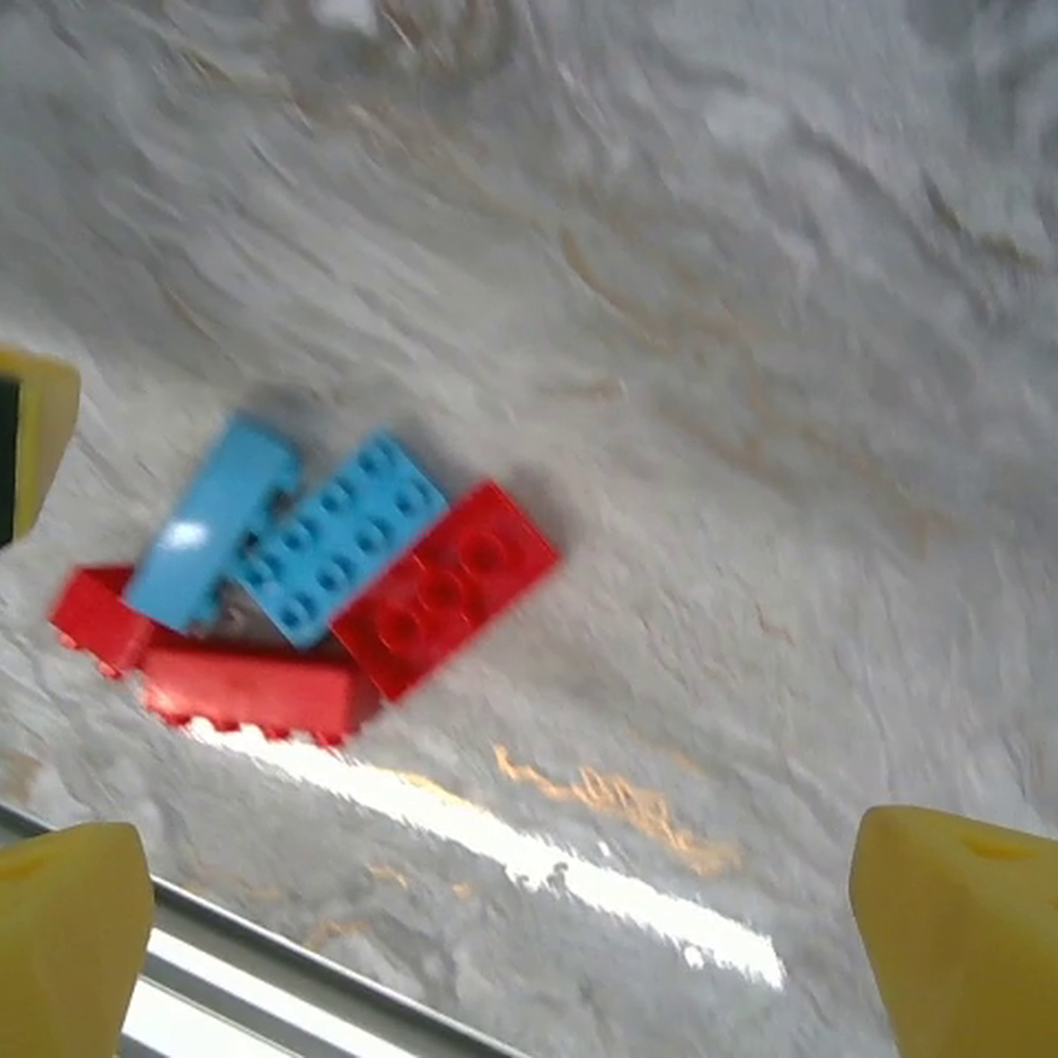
width (the blue brick at (378,505)): 0.032 metres.
width (the red studded plastic brick at (474,563)): 0.030 metres.
the red studded plastic brick at (474,563) observed depth: 0.245 metres.
length estimate for the blue brick at (378,505): 0.062 metres.
the red studded plastic brick at (474,563) measured length: 0.063 metres.
